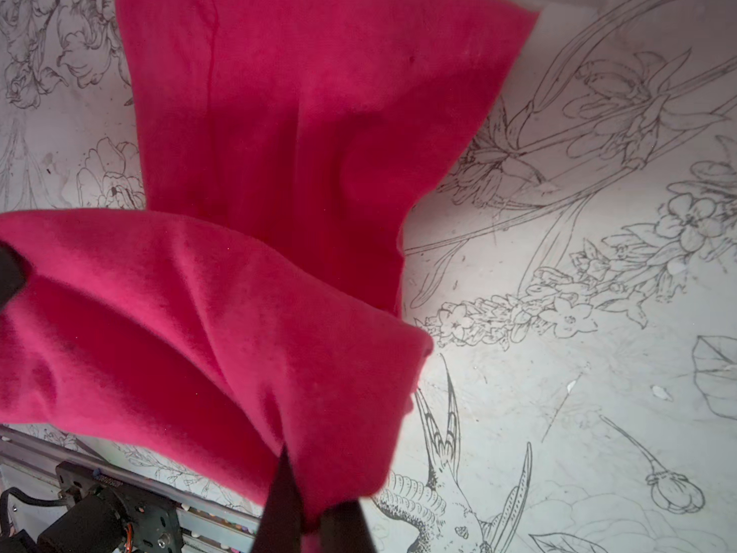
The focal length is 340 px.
point <48, 19> range from camera: 229 millimeters
depth to point <77, 445>: 362 millimeters
foreground pick, point <579, 32> vs point <573, 467>: point <579, 32>
nearest pick (point <312, 89>, point <106, 62>): point <312, 89>
